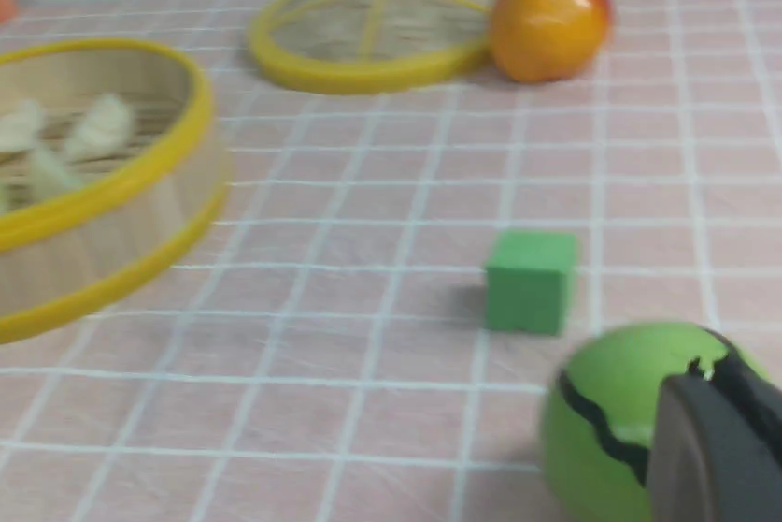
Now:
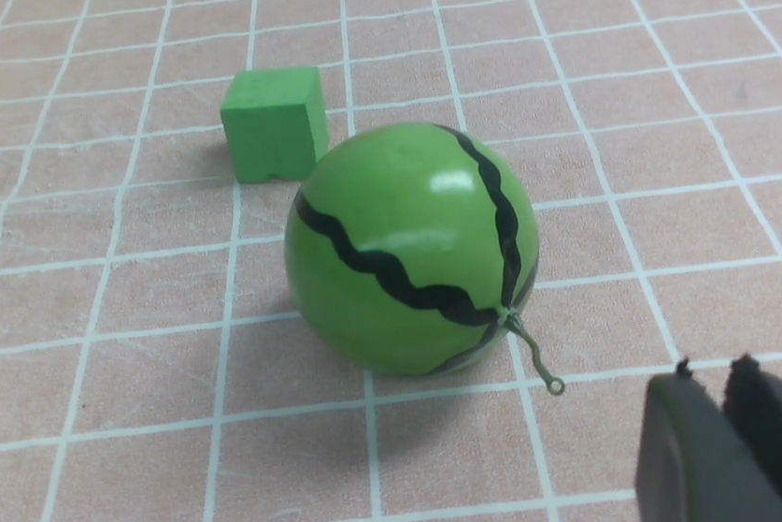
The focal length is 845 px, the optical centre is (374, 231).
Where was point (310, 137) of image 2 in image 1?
[560, 299]
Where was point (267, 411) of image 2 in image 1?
out of view
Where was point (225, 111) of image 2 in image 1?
[489, 267]
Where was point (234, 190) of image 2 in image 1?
[479, 334]
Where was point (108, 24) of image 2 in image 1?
[380, 158]
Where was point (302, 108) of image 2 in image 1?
[557, 273]
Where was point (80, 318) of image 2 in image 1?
[335, 436]
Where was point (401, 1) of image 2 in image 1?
[657, 167]
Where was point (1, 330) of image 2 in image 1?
[267, 433]
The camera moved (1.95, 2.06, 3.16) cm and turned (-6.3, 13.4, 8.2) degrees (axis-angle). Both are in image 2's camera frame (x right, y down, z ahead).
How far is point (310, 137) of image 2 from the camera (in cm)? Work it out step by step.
In image 1: (560, 299)
Lens distortion: small
Corrected for the turn = (560, 299) rotated by (6.3, -13.4, -8.2) degrees = (361, 193)
Disparity in y = 193 - 137 = 56 px
Pixels from centre = 193 - 231 = -38 px
Depth = (focal length * move down - pixels from centre * move ahead) / disparity = (845 * 2.06 - (-38) * 3.16) / 56 = (1740.7 - (-120.08)) / 56 = 1860.78 / 56 = 33.2 cm
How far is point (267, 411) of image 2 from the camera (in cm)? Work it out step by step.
In image 1: out of view, so can't triangulate
Depth by eye: about 26.8 cm
